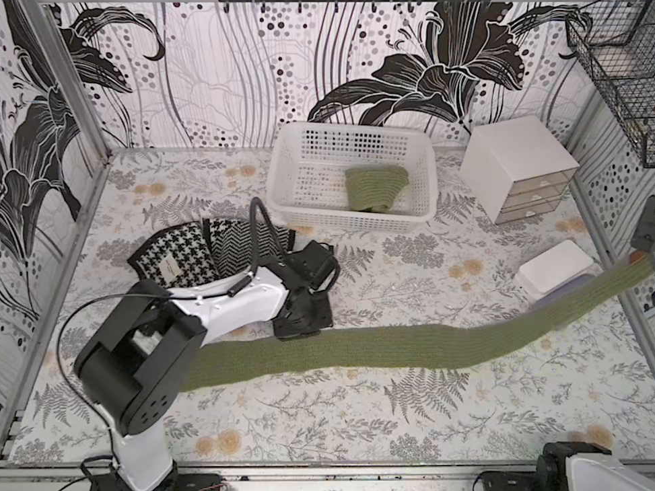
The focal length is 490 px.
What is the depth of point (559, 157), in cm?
104.2
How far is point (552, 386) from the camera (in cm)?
86.2
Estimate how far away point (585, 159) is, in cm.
122.2
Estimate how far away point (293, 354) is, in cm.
89.4
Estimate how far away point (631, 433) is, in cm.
81.1
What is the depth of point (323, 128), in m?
1.236
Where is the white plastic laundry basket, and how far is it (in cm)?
(321, 175), 117.8 cm
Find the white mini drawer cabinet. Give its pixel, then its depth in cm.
(515, 167), 101.0 cm
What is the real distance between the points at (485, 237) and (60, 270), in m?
0.928
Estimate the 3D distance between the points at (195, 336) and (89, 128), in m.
0.870
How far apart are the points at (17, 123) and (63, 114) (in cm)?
19.1
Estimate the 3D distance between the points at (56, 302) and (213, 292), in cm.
63.9
